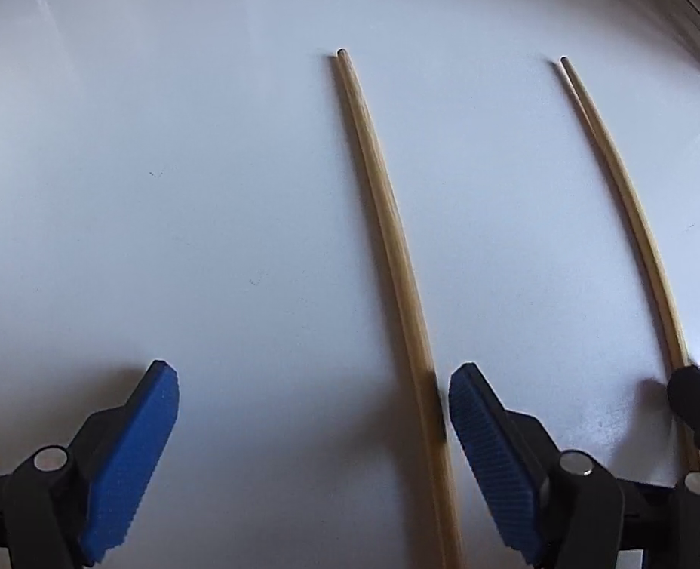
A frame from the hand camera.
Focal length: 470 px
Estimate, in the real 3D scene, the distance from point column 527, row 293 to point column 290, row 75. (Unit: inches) 4.8 inches
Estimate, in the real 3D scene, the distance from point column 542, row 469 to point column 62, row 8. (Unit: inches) 11.2 inches
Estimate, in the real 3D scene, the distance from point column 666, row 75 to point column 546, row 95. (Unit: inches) 4.5 inches
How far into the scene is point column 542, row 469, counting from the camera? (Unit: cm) 7.6 centimeters
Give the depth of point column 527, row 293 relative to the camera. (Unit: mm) 143 millimeters
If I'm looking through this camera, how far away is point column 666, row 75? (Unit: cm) 21.0 centimeters
